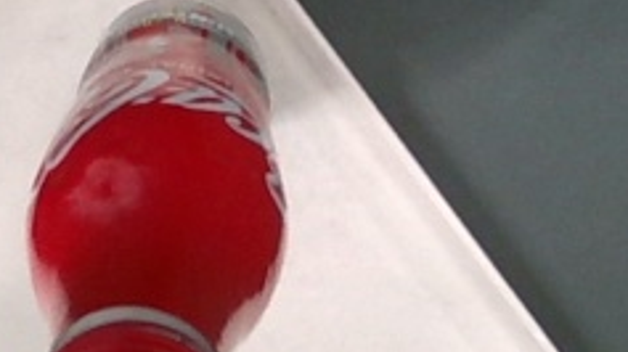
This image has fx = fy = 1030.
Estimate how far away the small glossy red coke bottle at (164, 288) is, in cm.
17.1
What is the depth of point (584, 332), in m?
0.324
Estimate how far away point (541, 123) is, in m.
0.308
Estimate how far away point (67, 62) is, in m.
0.315
